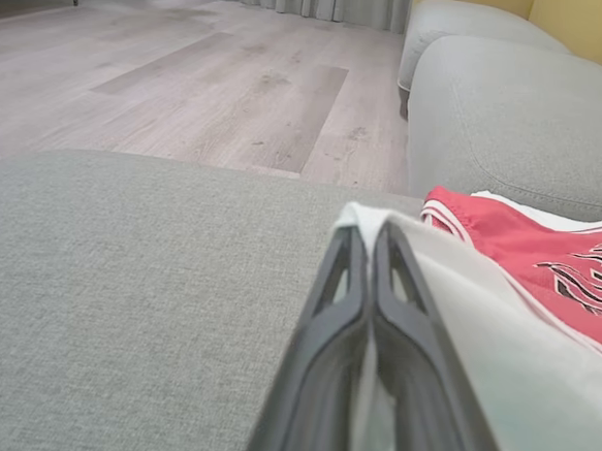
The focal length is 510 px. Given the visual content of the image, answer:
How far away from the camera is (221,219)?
34.3 cm

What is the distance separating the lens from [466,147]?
668mm

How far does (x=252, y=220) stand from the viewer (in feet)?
1.136

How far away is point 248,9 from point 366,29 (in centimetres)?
79.5

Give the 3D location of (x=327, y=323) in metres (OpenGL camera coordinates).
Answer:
(0.004, -0.015, -0.079)

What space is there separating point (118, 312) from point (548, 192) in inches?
18.98

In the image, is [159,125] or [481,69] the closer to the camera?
[481,69]

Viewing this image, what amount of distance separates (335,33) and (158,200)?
2.942 meters

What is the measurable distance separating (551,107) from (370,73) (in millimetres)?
1616

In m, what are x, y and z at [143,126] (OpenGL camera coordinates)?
(-0.428, 0.273, -1.429)

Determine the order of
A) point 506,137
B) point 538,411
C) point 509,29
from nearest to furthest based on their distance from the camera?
point 538,411 → point 506,137 → point 509,29

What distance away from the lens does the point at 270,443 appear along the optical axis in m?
0.063

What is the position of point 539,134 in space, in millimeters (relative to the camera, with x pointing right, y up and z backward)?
(325, 124, -649)

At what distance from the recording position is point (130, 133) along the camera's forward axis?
1.381 m

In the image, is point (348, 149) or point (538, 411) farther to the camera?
point (348, 149)

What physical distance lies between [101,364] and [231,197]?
0.176 metres

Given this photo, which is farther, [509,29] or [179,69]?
[179,69]

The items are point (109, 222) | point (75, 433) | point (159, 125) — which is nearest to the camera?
point (75, 433)

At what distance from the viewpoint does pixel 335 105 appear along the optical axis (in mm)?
1796

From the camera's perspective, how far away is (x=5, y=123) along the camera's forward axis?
134.1 cm

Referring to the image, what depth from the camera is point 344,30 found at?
3237 millimetres

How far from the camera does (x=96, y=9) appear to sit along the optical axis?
2.678 metres

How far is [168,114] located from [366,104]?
28.56 inches
